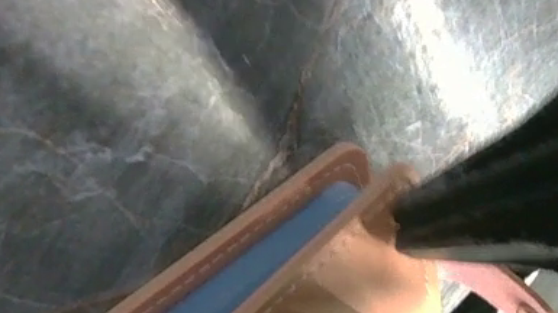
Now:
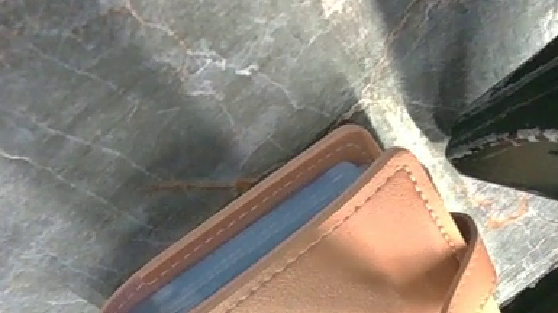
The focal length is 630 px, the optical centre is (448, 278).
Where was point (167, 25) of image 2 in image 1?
[24, 125]
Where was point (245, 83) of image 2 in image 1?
[140, 170]
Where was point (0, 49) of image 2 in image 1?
out of view
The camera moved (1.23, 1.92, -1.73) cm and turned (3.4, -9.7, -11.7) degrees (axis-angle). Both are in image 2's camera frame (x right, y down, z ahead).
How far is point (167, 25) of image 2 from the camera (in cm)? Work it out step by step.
Match in image 1: (24, 125)
Lens distortion: small
Corrected for the turn = (24, 125) rotated by (-3.4, 9.7, 11.7) degrees = (200, 111)
Parallax in y = 111 − 25 = 86 px
Pixels from centre = 111 − 278 = -167 px
Depth = (focal length × move down − pixels from centre × move ahead) / parallax = (630 × 1.92 − (-167) × (-1.73)) / 86 = (1209.6 − 288.91) / 86 = 920.69 / 86 = 10.7 cm
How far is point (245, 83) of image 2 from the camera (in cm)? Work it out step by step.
Match in image 1: (140, 170)
Lens distortion: small
Corrected for the turn = (140, 170) rotated by (-3.4, 9.7, 11.7) degrees = (287, 168)
Parallax in y = 168 − 83 = 85 px
Pixels from centre = 168 − 278 = -110 px
Depth = (focal length × move down − pixels from centre × move ahead) / parallax = (630 × 1.92 − (-110) × (-1.73)) / 85 = (1209.6 − 190.3) / 85 = 1019.3 / 85 = 12.0 cm
